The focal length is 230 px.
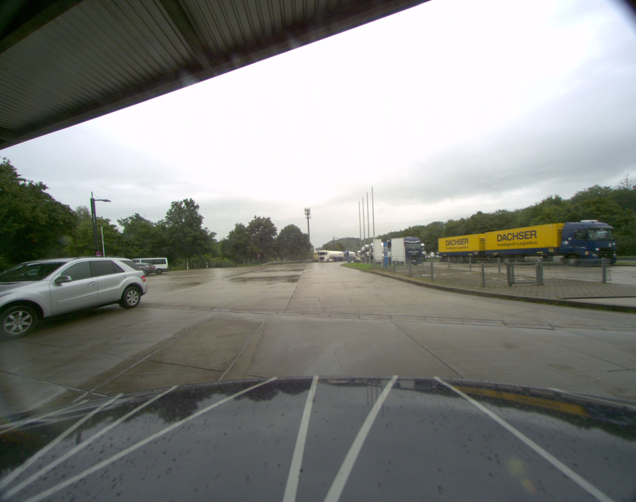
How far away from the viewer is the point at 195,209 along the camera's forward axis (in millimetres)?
44726

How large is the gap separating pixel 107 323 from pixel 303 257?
65660 millimetres

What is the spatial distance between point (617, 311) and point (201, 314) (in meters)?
10.8

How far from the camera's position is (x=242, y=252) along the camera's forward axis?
2196 inches

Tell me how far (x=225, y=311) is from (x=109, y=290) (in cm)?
349

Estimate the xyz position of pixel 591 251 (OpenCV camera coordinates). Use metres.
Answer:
(22.57, 0.10, 19.50)

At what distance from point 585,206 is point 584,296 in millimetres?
41498

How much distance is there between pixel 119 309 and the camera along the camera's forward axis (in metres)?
7.41

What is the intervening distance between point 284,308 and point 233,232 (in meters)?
51.0

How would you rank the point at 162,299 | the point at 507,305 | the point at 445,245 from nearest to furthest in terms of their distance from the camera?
the point at 507,305 → the point at 162,299 → the point at 445,245

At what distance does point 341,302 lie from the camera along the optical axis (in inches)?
323

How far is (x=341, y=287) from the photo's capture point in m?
12.2

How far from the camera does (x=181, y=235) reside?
131 ft

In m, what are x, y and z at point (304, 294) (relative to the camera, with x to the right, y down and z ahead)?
(-0.60, 1.90, 10.12)

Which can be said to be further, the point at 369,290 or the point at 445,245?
the point at 445,245

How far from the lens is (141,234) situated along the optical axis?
1537 inches

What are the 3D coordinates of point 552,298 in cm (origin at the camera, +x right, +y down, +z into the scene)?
(722, 146, 720)

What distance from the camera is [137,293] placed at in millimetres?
8143

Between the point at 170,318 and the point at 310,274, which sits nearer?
the point at 170,318

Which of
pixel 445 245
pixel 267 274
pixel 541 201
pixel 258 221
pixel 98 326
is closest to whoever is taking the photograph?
pixel 98 326

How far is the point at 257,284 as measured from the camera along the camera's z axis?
47.3ft

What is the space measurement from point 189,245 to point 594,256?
2022 inches

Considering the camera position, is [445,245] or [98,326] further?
[445,245]
